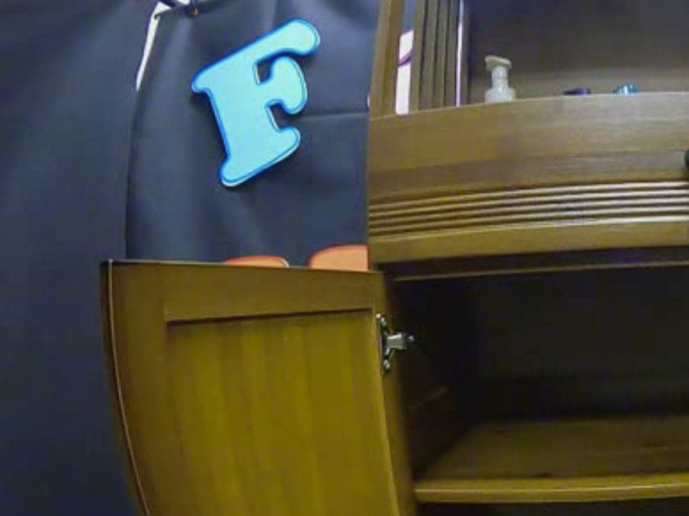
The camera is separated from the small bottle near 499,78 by 0.73 m.
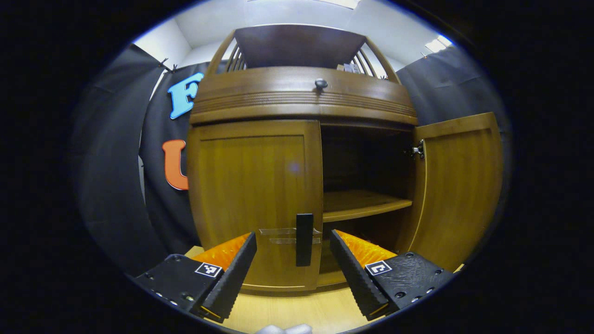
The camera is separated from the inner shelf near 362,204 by 0.34 m.
